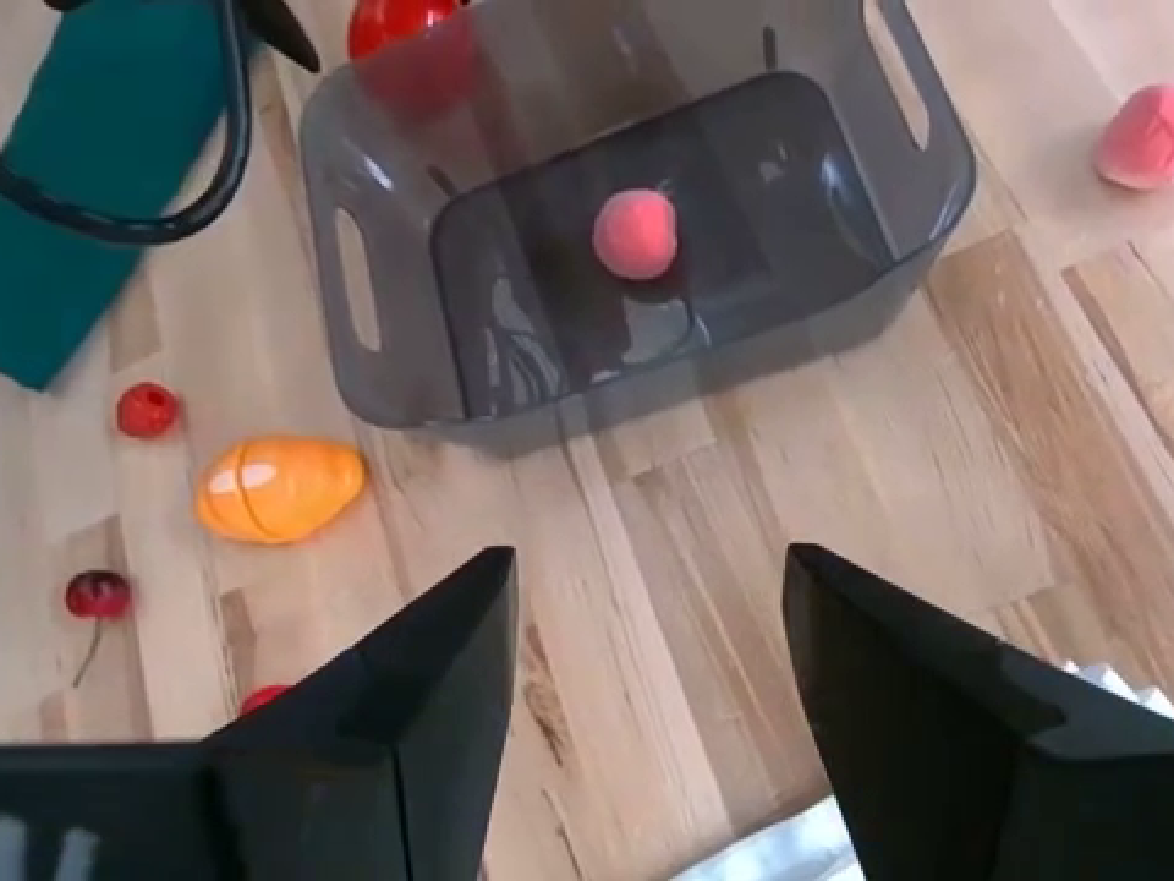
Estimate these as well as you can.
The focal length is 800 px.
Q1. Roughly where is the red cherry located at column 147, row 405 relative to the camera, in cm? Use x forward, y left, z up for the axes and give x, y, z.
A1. (35.1, 19.5, 1.7)

